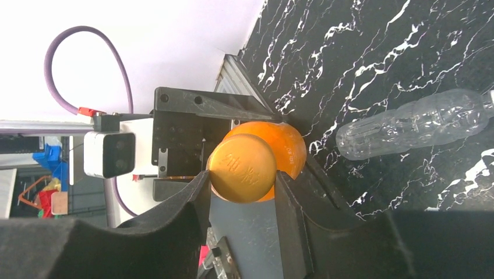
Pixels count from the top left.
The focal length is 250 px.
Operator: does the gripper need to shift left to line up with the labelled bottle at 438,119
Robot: No
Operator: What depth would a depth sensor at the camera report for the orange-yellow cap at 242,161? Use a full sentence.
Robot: The distance between the lens and the orange-yellow cap at 242,161 is 13.9 cm.
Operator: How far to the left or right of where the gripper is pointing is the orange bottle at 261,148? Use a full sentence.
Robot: The TCP must translate sideways to align with the orange bottle at 261,148, by 1.0 cm right.
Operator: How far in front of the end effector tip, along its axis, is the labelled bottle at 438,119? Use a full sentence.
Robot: The labelled bottle at 438,119 lies ahead of the gripper tips, along the gripper axis, by 12.4 cm.
